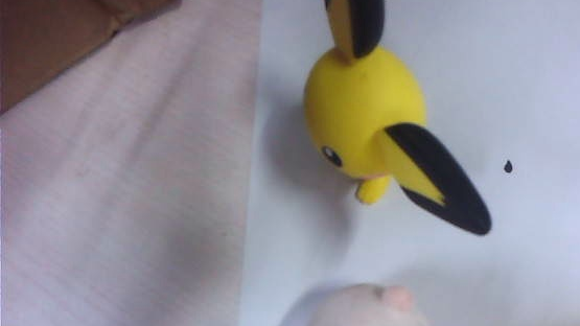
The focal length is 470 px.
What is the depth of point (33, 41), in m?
0.15
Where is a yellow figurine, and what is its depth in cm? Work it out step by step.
Location: (363, 97)
Opposite edges: (310, 135), (419, 87)
Size in the image = sqrt((419 - 310)^2 + (135 - 87)^2) = 119 px
Real size: about 2.8 cm
Depth = focal length * real size / size in the image = 470 * 2.8 / 119 = 11.1 cm
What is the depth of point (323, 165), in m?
0.15
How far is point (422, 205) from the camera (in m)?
0.10
